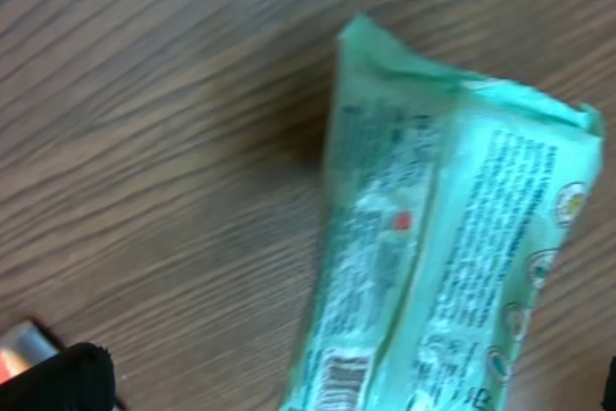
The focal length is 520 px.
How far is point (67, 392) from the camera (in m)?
0.081
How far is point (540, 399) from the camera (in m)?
0.301
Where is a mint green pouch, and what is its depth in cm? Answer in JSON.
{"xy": [464, 156], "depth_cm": 13.0}
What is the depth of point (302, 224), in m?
0.253
